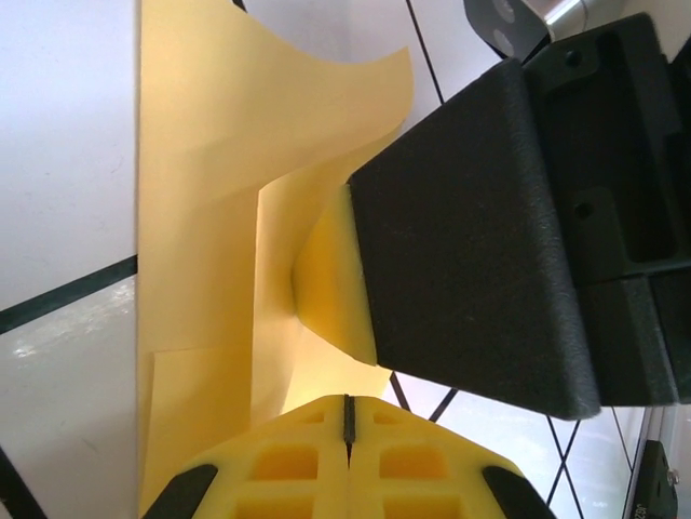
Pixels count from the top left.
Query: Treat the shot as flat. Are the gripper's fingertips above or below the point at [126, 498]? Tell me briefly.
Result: The gripper's fingertips appear above the point at [126, 498] in the shot.
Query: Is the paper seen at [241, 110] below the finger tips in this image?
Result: No.
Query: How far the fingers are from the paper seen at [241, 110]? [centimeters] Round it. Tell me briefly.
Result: Distance from the claw tips to the paper seen at [241, 110] is estimated at 9 centimetres.
